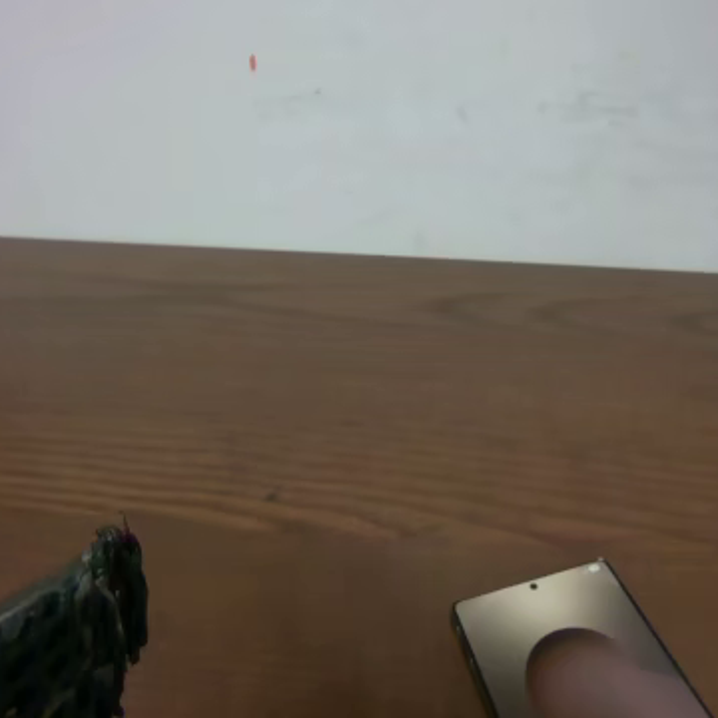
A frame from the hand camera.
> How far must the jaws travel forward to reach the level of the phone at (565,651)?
11.0 centimeters.
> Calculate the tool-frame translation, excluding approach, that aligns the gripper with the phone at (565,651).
Right: 4.5 centimeters, then down: 14.6 centimeters.
